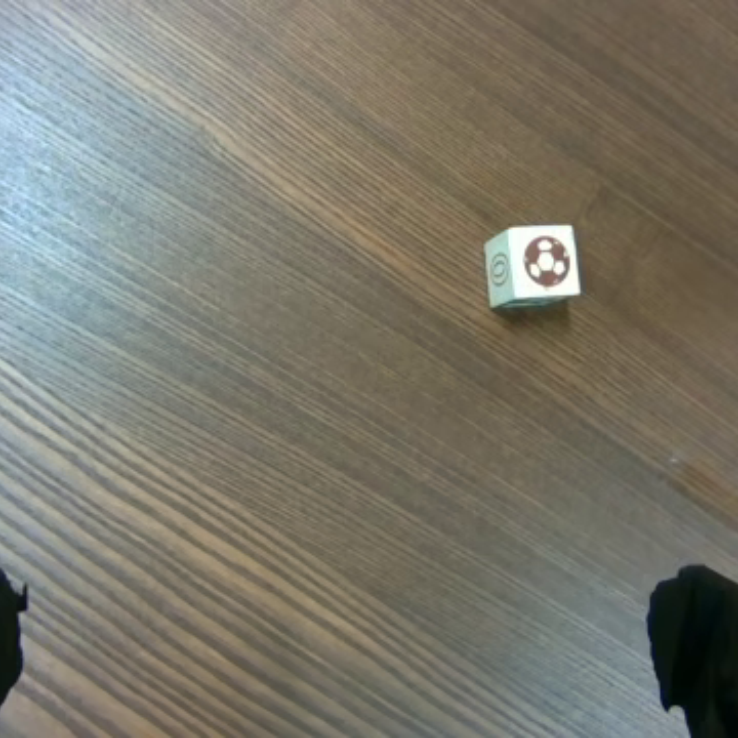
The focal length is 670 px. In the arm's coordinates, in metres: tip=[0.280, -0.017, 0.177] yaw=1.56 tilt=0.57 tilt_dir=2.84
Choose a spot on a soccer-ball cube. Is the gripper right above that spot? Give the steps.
Soccer-ball cube: pixel (534, 269)
Where the gripper would land: (259, 488)
Gap right in the image ≈ 0.109 m
Gap up in the image ≈ 0.092 m
Image right, in the arm's axes = (cos(yaw), sin(yaw)) = (cos(1.56), sin(1.56)) = (0.011, 1.000)
Image up, in the arm's axes = (-sin(yaw), cos(yaw)) = (-1.000, 0.011)
Move = gap right × image right + gap up × image up = 0.109 × (0.011, 1.000) + 0.092 × (-1.000, 0.011) = (-0.091, 0.110) m
New position = tip + move = (0.280, -0.017) + (-0.091, 0.110) = (0.189, 0.093) m
Distance to move = √((-0.091)² + 0.110²) = 0.143 m
Lined up (within 0.02 m)? 0.143 ≥ 0.02, so no
